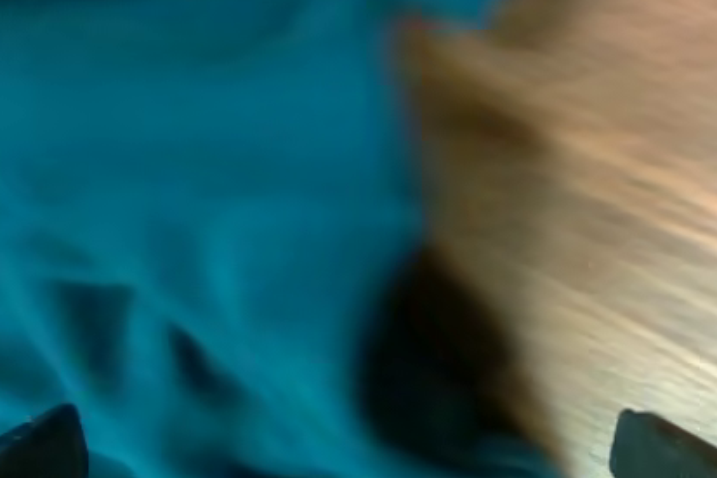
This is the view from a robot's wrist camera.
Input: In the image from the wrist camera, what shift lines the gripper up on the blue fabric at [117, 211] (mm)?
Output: left 63 millimetres / up 15 millimetres
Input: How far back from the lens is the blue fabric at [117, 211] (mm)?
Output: around 145 millimetres
